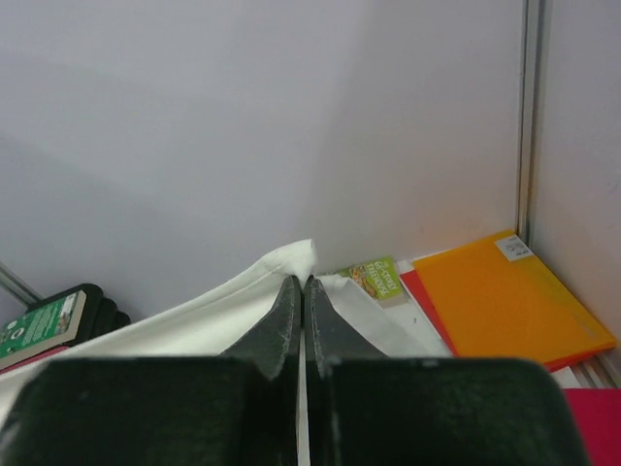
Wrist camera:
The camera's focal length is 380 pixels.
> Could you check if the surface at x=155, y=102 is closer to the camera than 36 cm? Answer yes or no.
no
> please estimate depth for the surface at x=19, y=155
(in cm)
72.4 cm
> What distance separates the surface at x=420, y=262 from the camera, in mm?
870 mm
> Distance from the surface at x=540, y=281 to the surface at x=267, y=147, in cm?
59.2 cm
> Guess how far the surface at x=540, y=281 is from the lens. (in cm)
73.5 cm
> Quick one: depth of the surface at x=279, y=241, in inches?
34.3 in
